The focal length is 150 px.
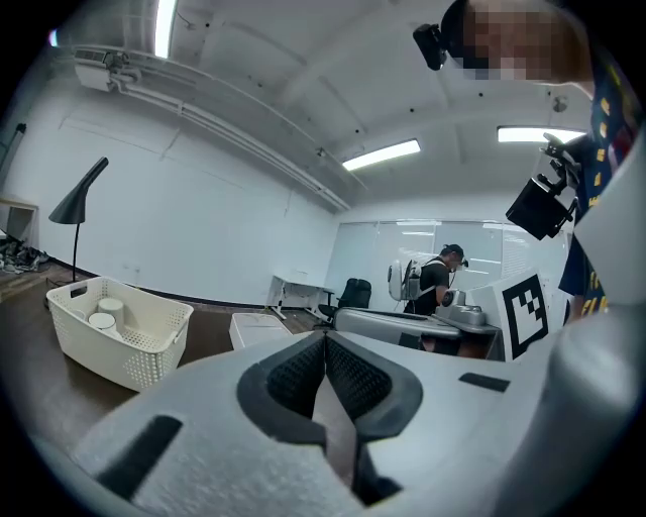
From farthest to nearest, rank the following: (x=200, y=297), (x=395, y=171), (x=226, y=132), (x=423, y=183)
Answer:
(x=395, y=171), (x=423, y=183), (x=200, y=297), (x=226, y=132)

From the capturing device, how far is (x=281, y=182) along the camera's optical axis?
2922mm

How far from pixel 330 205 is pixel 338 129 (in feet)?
5.982

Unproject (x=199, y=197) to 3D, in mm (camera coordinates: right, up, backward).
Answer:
(-1982, 973, -1970)

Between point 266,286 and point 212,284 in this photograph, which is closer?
point 212,284

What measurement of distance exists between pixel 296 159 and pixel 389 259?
2.753 m

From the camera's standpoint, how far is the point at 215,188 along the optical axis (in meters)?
2.119

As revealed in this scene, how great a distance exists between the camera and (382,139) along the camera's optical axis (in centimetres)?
228.7

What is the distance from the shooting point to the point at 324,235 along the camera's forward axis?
3779 mm

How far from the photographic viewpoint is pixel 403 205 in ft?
8.863

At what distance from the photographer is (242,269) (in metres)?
2.609

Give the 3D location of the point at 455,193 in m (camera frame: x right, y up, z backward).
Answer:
(2.302, 1.110, -2.013)

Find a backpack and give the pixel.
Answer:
[413,281]

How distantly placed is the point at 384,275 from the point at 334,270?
4.002 ft

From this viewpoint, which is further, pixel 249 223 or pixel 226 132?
pixel 249 223

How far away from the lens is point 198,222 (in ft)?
6.623

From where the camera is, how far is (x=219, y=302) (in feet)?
7.728

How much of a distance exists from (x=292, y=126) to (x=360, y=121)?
1231 millimetres
